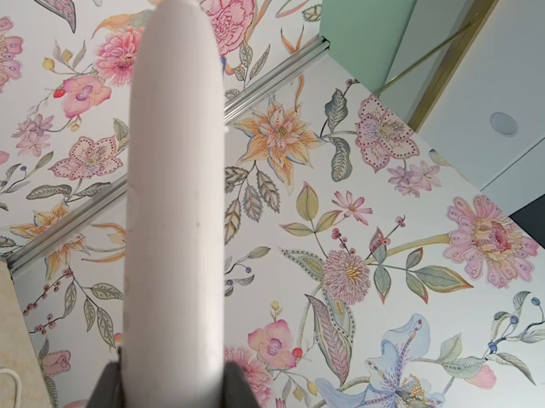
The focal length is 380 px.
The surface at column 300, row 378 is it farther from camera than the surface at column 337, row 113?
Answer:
no
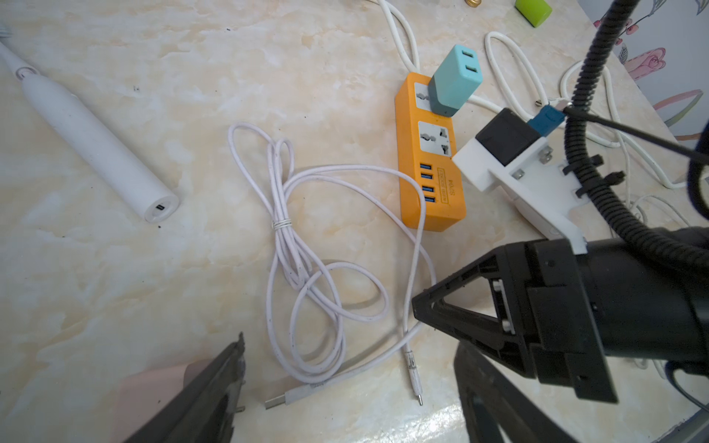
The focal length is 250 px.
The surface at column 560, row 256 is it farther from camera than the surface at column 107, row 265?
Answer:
no
